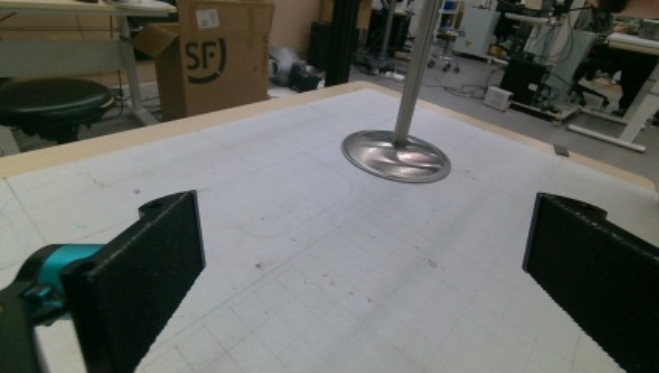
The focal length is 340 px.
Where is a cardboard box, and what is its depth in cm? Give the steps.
Position in the image: (207, 50)
Opposite edges: (155, 64), (268, 40)
Size in pixels = √((268 - 155)² + (64 - 40)²) = 116 px
Real size ≈ 57.2 cm
Distance = focal length × real size / size in pixels = 340 × 57.2 / 116 = 167.7 cm
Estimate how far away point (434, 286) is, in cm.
27.1
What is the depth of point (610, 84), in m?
3.45
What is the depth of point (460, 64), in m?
4.34
